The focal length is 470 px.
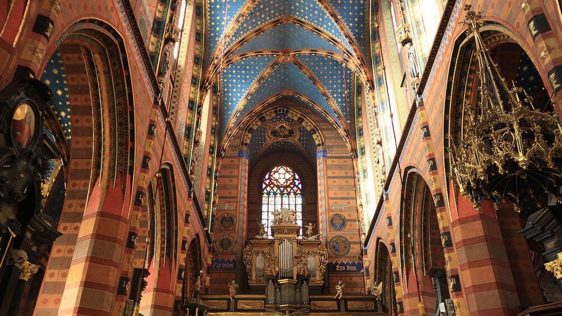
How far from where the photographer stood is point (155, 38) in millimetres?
12055

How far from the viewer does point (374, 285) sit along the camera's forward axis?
18.1 m

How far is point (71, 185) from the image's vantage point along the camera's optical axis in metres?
9.82

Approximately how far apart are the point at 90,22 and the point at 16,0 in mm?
2608

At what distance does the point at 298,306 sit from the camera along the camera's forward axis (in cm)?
1750

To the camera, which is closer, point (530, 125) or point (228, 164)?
point (530, 125)

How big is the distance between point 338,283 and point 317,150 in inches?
283

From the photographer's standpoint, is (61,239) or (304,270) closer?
(61,239)

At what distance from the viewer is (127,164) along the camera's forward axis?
1003 centimetres

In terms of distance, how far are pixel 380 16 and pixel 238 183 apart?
10643 millimetres

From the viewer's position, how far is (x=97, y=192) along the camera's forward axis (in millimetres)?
9672

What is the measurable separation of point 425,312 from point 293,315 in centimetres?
547

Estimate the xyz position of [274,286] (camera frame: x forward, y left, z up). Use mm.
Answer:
(18500, 276, -5050)

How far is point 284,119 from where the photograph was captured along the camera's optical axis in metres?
25.2

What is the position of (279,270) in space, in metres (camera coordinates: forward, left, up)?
(19.11, 0.08, -4.60)

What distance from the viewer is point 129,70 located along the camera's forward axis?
9766 millimetres

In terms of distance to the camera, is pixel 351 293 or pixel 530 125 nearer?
pixel 530 125

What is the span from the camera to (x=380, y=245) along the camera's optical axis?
17.4 metres

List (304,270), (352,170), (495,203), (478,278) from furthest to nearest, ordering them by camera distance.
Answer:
1. (352,170)
2. (304,270)
3. (478,278)
4. (495,203)

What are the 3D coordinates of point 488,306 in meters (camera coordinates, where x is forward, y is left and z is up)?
(8.52, -3.77, -2.70)

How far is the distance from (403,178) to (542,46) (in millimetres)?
7415

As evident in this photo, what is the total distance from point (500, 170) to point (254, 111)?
18447mm

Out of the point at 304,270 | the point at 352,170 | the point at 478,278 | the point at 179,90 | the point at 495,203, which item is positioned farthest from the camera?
the point at 352,170
